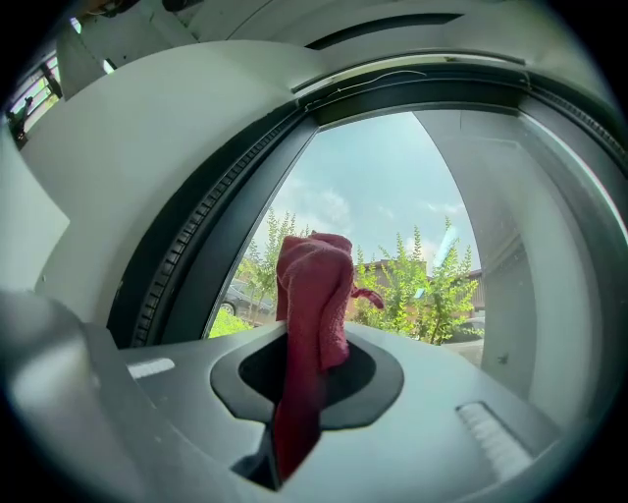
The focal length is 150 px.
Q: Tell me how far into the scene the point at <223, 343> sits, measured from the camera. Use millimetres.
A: 63
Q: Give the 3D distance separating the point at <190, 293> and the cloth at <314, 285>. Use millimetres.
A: 179
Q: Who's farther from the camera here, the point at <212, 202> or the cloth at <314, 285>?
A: point at <212, 202>
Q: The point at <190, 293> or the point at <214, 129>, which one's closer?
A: point at <190, 293>
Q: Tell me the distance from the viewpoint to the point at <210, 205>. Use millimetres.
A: 179
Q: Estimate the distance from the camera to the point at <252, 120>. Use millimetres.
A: 259
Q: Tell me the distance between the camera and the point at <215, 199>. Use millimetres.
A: 184
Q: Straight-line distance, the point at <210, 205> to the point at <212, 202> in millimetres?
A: 5
